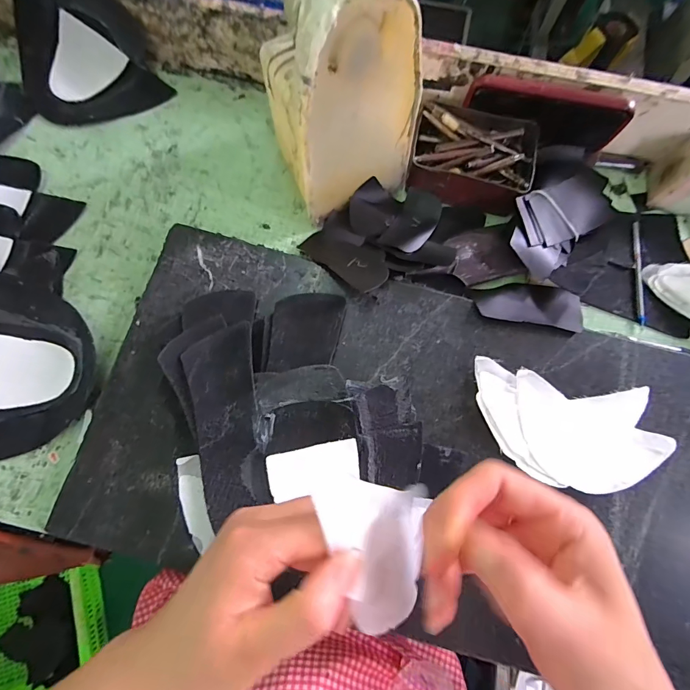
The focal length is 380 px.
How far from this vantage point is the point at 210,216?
0.42 meters

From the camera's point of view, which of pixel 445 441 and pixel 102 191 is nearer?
pixel 445 441

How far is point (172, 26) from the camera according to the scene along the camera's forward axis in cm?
41.8

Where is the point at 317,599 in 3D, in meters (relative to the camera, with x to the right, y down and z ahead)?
(-0.012, 0.106, 0.158)

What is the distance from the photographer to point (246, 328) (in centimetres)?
34.9

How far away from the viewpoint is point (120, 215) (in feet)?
1.36

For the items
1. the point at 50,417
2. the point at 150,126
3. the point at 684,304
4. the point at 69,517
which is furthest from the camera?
the point at 150,126

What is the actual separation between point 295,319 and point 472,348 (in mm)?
171

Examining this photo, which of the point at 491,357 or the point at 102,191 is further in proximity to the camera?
the point at 102,191

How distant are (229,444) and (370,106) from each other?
0.31m

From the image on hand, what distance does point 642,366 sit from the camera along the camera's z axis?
364 millimetres

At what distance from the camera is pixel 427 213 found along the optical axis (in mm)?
419

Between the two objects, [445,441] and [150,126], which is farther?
[150,126]

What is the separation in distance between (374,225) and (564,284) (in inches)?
7.99

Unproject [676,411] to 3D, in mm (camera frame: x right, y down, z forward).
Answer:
(313, 63, 356)

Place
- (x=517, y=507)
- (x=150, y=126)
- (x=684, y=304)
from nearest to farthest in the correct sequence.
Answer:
(x=517, y=507) → (x=684, y=304) → (x=150, y=126)

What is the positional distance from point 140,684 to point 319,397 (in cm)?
19.7

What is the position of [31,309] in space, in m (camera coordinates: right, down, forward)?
(-0.311, -0.035, 0.375)

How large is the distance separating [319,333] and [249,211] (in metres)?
0.17

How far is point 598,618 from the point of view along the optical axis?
15.2 cm

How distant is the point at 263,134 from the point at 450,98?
21.6 centimetres

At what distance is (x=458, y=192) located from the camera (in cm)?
41.1

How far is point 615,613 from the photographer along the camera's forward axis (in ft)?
0.51
